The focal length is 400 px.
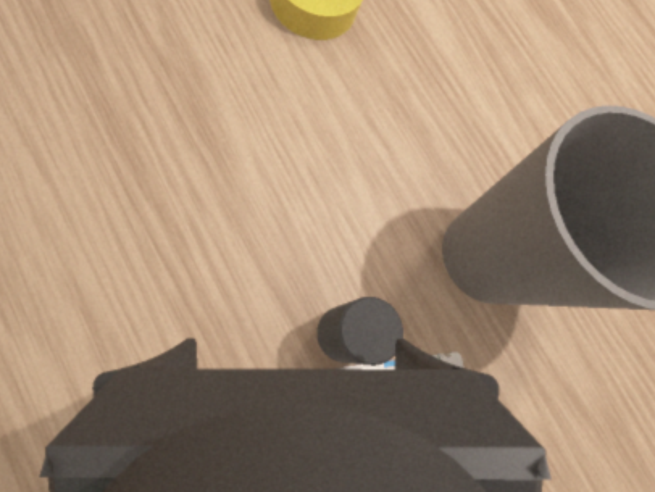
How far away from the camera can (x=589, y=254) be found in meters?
0.209

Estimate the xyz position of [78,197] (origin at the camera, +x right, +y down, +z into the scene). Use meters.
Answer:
(-0.123, -0.024, 0.189)

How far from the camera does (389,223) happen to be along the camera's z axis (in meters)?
0.229

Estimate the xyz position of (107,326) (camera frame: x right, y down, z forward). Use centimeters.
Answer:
(-10.2, 3.7, 17.9)

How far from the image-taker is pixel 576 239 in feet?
0.709

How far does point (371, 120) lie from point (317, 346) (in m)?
0.135

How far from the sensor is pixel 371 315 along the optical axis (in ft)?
0.556

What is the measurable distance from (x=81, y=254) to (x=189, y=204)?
0.183 ft

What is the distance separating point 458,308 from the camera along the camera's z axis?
22.7 cm

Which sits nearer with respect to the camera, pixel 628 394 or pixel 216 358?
pixel 216 358

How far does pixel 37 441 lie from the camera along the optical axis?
6.35 inches

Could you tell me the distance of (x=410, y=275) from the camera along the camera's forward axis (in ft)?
0.736

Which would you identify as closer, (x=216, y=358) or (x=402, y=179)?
(x=216, y=358)

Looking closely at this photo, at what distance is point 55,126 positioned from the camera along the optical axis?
0.194 m

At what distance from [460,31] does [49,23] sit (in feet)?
0.824

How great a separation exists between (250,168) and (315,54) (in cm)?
8.7

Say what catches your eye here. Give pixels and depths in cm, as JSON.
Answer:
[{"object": "cup", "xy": [609, 213], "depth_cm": 20.1}, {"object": "cylinder", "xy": [360, 331], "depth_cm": 16.6}]
